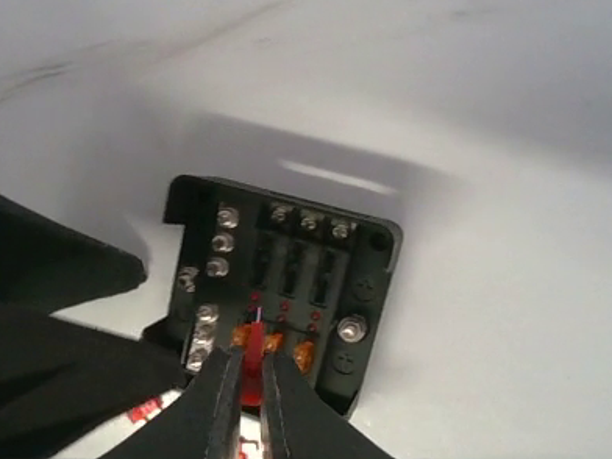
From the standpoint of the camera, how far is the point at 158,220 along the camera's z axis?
27.2cm

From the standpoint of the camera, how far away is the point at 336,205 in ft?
0.823

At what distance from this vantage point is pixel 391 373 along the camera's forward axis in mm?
250

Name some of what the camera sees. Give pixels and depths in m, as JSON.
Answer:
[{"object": "small red fuse", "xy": [255, 348], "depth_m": 0.137}]

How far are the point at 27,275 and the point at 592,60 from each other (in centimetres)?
23.3

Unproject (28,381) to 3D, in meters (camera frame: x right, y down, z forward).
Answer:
(-0.084, 0.046, 0.176)

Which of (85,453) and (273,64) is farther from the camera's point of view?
(85,453)

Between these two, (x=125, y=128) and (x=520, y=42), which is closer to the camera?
(x=520, y=42)

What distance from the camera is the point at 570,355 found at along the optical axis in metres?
0.231

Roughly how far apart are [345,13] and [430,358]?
138 millimetres

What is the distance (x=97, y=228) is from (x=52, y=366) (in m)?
0.113

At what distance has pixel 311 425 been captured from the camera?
0.300ft

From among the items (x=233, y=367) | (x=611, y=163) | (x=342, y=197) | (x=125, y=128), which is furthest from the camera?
(x=125, y=128)

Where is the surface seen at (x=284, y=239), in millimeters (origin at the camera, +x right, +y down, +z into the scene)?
(-8, 4, 231)

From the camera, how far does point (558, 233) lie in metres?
0.230

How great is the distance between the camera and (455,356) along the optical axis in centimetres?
24.2

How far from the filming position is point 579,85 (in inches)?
8.86
